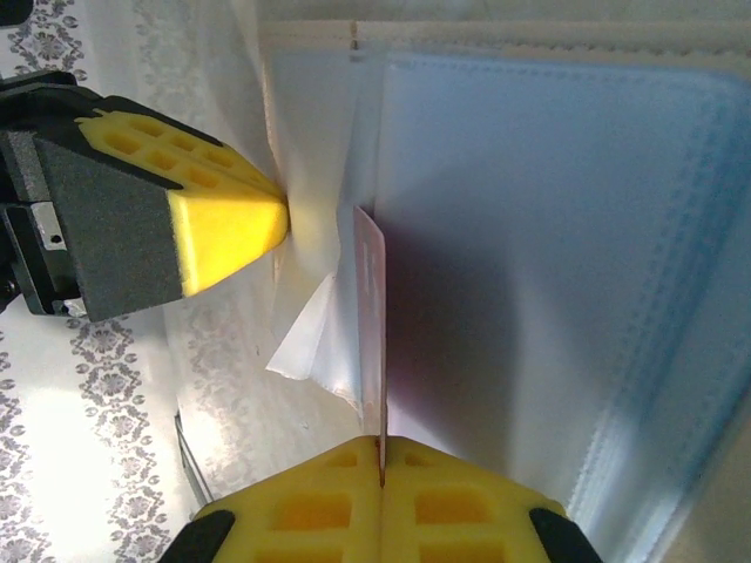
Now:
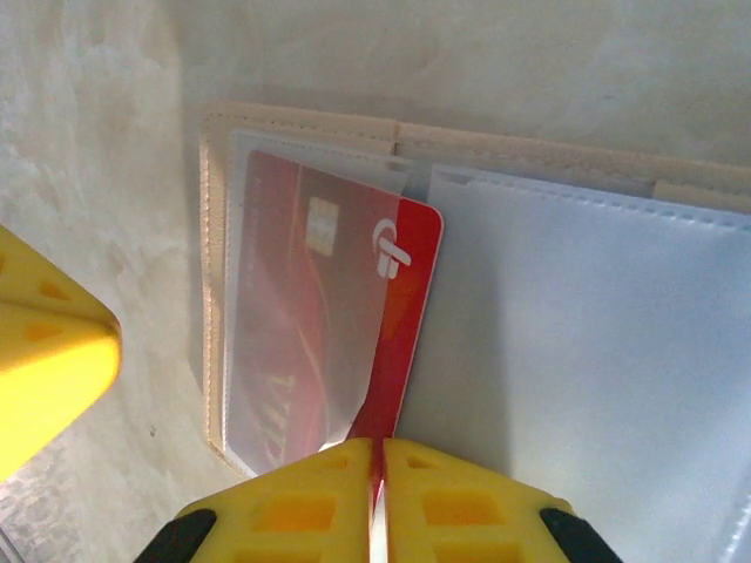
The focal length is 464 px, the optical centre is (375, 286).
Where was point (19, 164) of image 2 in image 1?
hidden
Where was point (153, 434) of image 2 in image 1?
[258, 354]
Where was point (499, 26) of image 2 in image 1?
out of view
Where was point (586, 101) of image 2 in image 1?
out of view
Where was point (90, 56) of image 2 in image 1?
[210, 68]
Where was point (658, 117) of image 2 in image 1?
out of view
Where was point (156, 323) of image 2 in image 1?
hidden
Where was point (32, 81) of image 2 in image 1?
[189, 102]
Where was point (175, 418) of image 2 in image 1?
[267, 334]
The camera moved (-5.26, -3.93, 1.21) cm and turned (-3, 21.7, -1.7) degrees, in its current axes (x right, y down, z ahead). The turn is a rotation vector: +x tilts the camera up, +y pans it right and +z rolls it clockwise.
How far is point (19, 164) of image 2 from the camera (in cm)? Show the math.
Match in image 1: hidden, so can't triangulate
Depth ≈ 22.1 cm
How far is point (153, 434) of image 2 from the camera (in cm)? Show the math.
Match in image 1: (258, 354)
Lens distortion: small
Corrected for the turn = (258, 354) rotated by (3, -21.7, 1.7) degrees = (39, 333)
Disparity in x = 39 - 153 = -114 px
Pixels from centre = 39 - 375 = -336 px
Depth = (focal length × move right - pixels from centre × move ahead) / disparity = (464 × (-5.26) - (-336) × 1.21) / (-114) = (-2440.64 - (-406.56)) / (-114) = -2034.08 / (-114) = 17.8 cm
